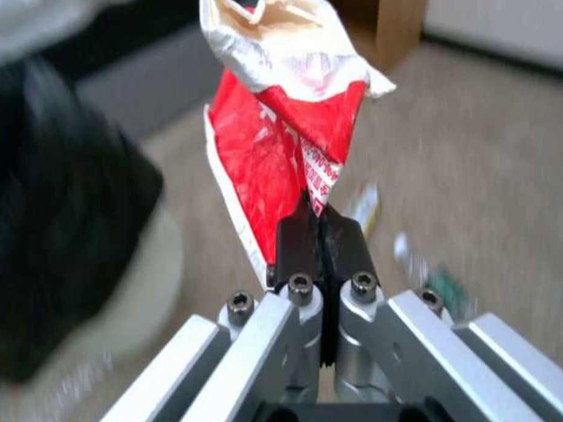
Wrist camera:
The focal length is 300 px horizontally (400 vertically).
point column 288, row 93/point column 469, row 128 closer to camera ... Point column 288, row 93.
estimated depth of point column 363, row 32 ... 111.7cm.
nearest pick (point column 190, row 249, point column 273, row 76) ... Point column 273, row 76.
